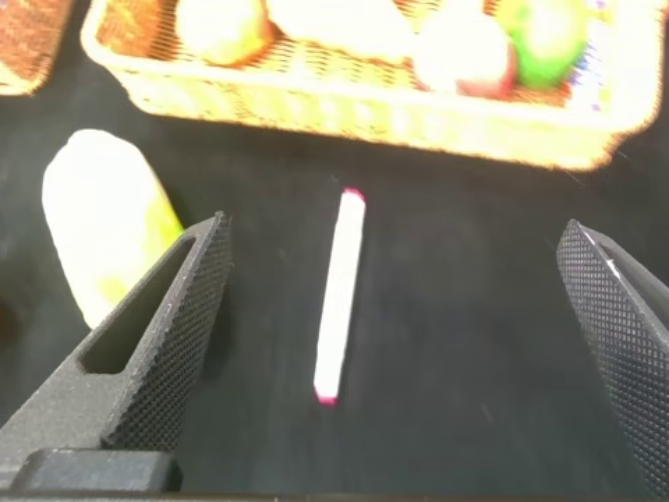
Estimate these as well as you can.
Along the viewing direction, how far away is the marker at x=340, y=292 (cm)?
33.5 centimetres

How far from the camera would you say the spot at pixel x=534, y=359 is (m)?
0.311 metres

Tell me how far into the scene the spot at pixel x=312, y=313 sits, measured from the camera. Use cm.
33.7 centimetres

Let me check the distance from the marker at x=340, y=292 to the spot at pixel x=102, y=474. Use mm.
274 millimetres

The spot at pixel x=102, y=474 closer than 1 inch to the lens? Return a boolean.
false

